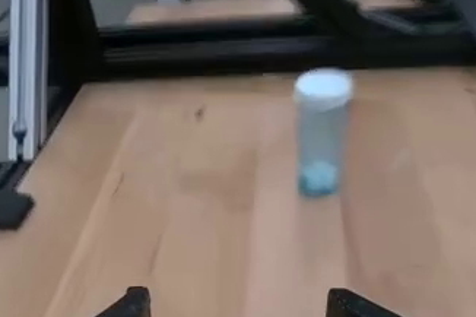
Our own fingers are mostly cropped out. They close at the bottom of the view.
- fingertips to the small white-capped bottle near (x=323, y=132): right 4.8 centimetres; up 1.6 centimetres; forward 13.7 centimetres
